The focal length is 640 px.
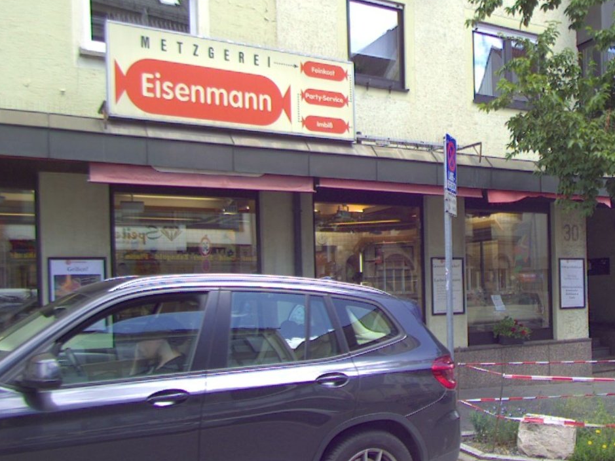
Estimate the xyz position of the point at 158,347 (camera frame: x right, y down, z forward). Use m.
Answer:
(-0.92, 0.70, 4.10)

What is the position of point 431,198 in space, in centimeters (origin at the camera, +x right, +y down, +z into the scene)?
(198, -50, 1020)

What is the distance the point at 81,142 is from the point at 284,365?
4267mm

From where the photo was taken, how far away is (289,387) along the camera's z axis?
379cm

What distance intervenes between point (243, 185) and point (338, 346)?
13.3 ft

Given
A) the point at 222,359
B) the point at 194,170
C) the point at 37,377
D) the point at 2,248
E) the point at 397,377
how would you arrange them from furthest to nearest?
the point at 2,248
the point at 194,170
the point at 397,377
the point at 222,359
the point at 37,377

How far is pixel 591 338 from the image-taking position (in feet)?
41.9

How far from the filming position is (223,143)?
7.87 meters

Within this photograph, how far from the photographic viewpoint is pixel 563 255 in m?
11.2

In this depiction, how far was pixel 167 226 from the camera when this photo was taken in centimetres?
1480

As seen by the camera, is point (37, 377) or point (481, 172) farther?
point (481, 172)

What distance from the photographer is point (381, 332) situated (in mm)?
4394

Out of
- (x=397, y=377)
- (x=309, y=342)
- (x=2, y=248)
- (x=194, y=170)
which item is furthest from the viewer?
(x=2, y=248)

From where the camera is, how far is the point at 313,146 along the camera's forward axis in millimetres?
8273

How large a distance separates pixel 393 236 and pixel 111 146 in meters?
9.51

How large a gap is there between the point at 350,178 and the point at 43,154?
353 cm

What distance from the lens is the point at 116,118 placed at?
758 centimetres

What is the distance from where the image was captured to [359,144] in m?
8.74

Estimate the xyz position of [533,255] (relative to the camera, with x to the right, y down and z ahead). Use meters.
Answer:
(4.20, 0.43, 11.60)

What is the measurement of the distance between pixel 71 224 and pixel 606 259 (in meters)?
11.1

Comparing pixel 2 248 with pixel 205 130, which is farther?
pixel 2 248

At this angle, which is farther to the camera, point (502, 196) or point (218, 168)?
point (502, 196)

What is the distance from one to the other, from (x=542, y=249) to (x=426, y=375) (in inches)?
305
